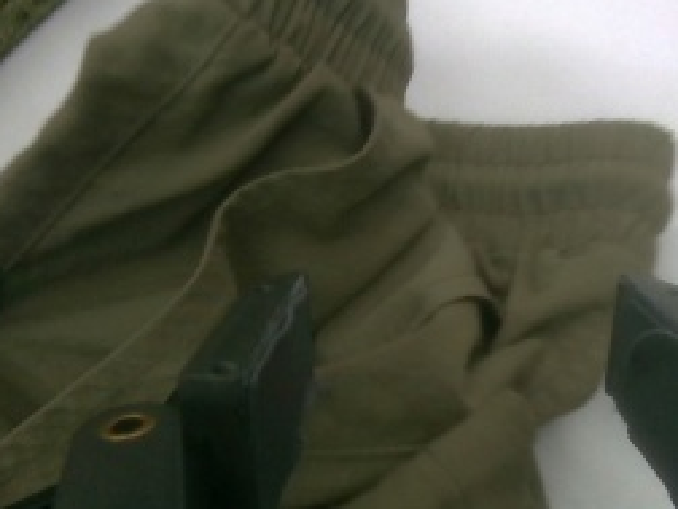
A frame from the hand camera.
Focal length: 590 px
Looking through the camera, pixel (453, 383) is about 6.2 inches away.
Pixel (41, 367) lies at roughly 6.3 inches from the camera.
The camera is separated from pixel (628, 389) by 3.3 inches.
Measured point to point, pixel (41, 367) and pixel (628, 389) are 5.6 inches apart.
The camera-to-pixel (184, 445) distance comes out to 2.6 inches.
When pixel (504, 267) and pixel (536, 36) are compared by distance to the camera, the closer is pixel (504, 267).
